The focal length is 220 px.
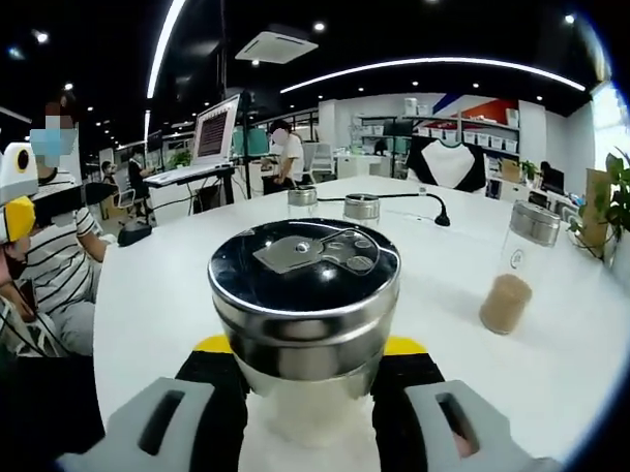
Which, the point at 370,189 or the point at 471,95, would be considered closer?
the point at 370,189

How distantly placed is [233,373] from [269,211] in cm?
49.0

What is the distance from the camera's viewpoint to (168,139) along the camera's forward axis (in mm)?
4192

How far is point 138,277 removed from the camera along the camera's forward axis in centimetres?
24.6

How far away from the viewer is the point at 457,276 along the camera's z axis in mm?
241

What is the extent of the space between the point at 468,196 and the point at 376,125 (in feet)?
16.833

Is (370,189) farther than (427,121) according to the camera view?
No

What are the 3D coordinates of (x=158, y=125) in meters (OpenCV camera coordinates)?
(-3.755, -2.693, 3.754)

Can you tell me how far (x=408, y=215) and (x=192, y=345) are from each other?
1.585ft

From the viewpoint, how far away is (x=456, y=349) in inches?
5.48

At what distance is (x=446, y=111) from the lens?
12.409ft

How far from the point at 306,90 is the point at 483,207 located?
6.386 meters

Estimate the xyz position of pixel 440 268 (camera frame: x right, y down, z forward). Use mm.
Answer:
(173, 44, 263)

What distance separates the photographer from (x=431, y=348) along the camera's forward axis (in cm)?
14.7

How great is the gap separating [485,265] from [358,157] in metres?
3.262

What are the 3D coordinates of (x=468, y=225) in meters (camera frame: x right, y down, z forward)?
(0.351, -0.024, 0.410)

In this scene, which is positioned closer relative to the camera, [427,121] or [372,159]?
[372,159]

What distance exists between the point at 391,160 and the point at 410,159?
3.217 meters

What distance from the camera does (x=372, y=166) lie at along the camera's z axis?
11.782 feet

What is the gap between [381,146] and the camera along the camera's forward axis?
521.5 cm

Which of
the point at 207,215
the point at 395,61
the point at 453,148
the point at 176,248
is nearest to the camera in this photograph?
the point at 176,248

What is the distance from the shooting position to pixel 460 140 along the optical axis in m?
3.516

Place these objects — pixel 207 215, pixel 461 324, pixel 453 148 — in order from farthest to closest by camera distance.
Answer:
pixel 453 148 → pixel 207 215 → pixel 461 324
